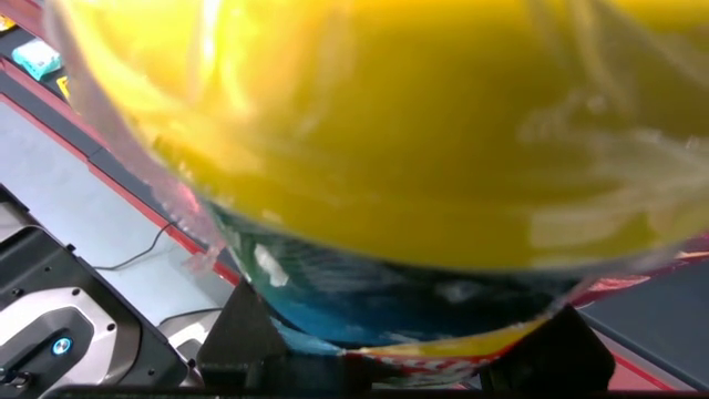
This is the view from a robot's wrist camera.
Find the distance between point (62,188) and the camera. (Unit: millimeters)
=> roughly 1299 mm
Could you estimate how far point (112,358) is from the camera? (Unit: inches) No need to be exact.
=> roughly 15 in
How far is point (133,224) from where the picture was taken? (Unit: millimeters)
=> roughly 1242 mm
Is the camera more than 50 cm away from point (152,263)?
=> yep
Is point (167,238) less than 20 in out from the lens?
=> nope
